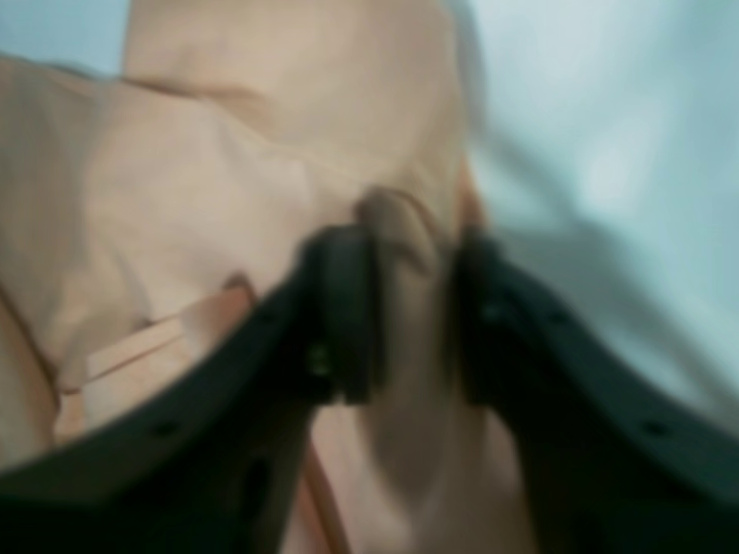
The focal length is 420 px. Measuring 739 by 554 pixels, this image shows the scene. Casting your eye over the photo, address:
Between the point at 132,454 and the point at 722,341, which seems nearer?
the point at 132,454

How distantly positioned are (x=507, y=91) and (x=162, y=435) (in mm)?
113

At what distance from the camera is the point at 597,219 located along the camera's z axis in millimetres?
106

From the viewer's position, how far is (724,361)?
0.303 feet

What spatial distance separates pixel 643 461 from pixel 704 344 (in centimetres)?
6.5

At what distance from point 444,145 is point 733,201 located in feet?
0.230

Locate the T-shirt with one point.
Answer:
(412, 255)

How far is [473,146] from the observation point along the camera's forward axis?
0.112 m

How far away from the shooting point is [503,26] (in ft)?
0.372

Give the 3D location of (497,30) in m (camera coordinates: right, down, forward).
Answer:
(0.036, -0.069, 0.114)

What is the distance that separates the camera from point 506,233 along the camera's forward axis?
0.378 feet

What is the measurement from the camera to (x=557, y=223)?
112mm

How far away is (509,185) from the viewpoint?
0.116 m

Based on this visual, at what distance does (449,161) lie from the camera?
4.39 inches

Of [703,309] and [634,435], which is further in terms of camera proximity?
[703,309]

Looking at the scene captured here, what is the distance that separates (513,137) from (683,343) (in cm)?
7.0

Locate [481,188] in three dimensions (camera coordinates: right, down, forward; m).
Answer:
(0.031, -0.024, 0.112)
